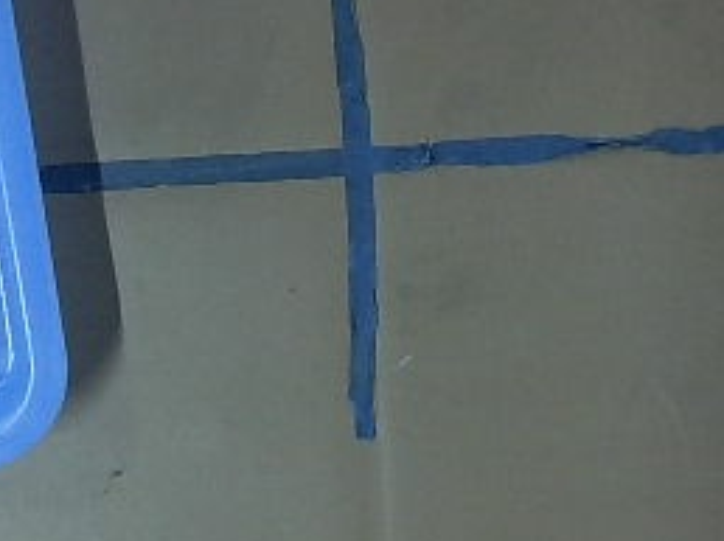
Looking through the camera, point (186, 225) is about 46.3 cm away.
From point (329, 175) to point (399, 259) it is 3.9 cm.
The distance between the lens and point (186, 21) is 45.3 cm.
The camera is separated from point (60, 231) by 46.2 cm.
The photo places point (573, 189) at a depth of 46.5 cm.
Seen from the camera, point (399, 259) lies at a depth of 46.7 cm.
The camera is separated from point (716, 65) by 46.1 cm.
The distance between the lens and point (329, 175) is 46.2 cm.
